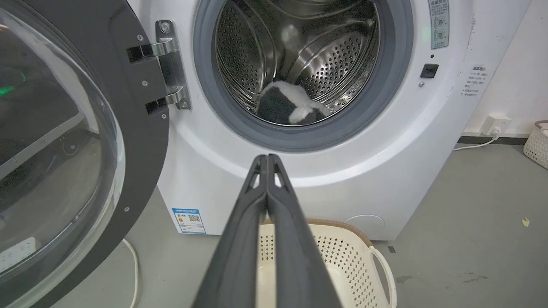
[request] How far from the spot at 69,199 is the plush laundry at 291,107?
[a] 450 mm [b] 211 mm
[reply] a
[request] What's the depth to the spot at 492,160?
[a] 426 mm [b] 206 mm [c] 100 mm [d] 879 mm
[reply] d
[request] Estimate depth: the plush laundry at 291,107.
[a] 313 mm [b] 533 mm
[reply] b
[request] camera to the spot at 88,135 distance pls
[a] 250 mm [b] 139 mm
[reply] a
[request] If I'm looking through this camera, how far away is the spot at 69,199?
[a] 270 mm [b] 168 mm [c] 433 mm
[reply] a
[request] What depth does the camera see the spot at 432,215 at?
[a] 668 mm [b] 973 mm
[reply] a
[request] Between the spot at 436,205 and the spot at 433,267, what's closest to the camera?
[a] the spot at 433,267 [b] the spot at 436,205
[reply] a
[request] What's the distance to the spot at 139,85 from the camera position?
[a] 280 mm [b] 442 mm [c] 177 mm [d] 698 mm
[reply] a
